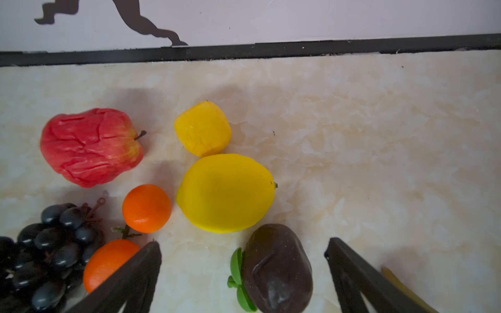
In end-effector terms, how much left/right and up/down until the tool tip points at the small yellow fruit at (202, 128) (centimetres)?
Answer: Getting the TCP in line with the small yellow fruit at (202, 128) takes 4.0 centimetres to the left and 3.3 centimetres up.
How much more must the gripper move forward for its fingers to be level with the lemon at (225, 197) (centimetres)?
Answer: The gripper's remaining advance to be level with the lemon at (225, 197) is 4.6 centimetres.
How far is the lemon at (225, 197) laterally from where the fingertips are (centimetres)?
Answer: To be in line with the lemon at (225, 197), the fingertips should slide 1.6 centimetres to the left.
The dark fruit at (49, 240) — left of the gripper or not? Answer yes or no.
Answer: Yes.
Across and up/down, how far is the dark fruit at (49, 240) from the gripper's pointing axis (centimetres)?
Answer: Aligning the claw with the dark fruit at (49, 240) in the gripper frame takes 16.5 centimetres to the left and 4.2 centimetres down.
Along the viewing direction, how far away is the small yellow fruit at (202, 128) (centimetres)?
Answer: From the lens, the small yellow fruit at (202, 128) is about 16.1 centimetres away.
